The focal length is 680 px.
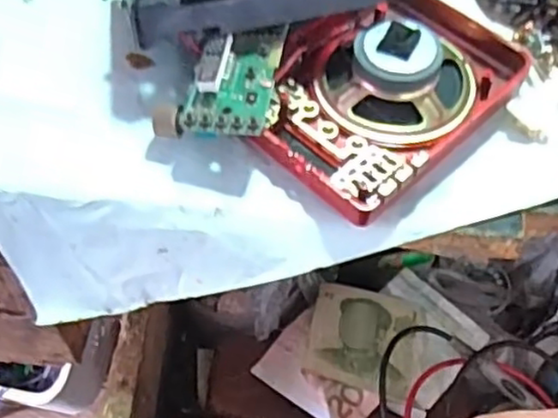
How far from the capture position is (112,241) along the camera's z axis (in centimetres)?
29.1

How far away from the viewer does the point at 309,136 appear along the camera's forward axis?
0.985ft

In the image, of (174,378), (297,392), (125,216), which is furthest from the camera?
(174,378)

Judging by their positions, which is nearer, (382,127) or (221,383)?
(382,127)

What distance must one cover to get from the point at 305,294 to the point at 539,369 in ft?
0.506

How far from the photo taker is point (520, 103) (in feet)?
1.024

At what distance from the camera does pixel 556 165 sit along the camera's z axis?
0.966ft

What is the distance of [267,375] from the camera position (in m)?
0.384

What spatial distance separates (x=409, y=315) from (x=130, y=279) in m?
0.180

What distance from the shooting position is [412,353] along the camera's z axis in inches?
15.50

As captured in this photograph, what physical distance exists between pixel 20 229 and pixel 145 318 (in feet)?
0.282

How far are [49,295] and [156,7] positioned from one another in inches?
5.37

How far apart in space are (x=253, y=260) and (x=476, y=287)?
21.9cm

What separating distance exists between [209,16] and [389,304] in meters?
0.209

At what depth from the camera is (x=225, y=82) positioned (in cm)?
28.5

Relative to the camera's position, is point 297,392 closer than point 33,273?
No

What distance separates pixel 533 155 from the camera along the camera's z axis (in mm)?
299

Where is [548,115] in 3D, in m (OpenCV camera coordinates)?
(0.122, -0.043, 0.309)

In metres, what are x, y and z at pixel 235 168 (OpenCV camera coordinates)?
(-0.019, -0.018, 0.291)

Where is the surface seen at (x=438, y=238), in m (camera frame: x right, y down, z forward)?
(0.067, 0.012, 0.286)

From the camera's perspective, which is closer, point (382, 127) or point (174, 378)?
point (382, 127)

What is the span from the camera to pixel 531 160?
11.74 inches

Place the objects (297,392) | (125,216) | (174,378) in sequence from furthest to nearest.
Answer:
(174,378) > (297,392) > (125,216)
